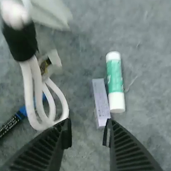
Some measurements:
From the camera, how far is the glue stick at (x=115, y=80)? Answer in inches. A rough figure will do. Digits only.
9

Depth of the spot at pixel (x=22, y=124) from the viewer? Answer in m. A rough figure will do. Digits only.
0.21

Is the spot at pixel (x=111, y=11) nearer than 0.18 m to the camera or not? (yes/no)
No.

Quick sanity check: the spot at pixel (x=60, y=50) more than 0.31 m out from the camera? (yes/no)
No.

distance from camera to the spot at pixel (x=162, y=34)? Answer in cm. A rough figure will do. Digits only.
28

